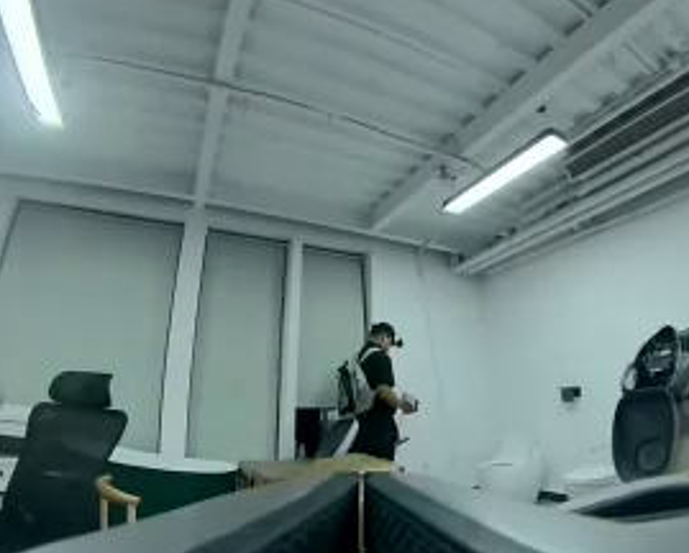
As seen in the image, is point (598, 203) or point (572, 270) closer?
point (598, 203)

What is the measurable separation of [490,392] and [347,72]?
3.54 m

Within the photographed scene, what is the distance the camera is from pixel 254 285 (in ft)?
11.47

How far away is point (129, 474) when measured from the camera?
6.760ft

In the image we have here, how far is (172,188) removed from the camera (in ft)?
10.42

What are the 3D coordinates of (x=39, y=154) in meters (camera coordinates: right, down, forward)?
(-2.631, -1.049, 2.763)

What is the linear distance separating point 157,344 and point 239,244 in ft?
3.83

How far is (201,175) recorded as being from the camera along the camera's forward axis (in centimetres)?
293.8

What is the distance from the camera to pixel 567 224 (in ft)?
10.32

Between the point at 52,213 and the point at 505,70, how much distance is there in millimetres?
3762

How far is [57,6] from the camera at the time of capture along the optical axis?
1.58 m

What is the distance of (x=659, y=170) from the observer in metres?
2.27

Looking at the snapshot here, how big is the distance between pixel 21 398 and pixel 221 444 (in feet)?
5.48

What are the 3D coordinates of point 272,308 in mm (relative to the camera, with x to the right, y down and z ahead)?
(-659, 295, 3503)

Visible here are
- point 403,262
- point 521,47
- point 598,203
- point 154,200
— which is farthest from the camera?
point 403,262

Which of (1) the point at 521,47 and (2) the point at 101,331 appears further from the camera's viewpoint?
(2) the point at 101,331

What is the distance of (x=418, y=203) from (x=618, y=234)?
1847 millimetres

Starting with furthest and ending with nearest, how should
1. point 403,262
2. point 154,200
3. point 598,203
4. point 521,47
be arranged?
point 403,262, point 154,200, point 598,203, point 521,47

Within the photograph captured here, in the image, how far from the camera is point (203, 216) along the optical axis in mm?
3415

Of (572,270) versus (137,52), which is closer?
(137,52)

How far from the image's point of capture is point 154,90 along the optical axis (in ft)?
7.49

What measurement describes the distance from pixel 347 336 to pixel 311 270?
734mm

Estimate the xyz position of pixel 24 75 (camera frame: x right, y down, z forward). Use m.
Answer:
(-1.733, -1.086, 1.603)
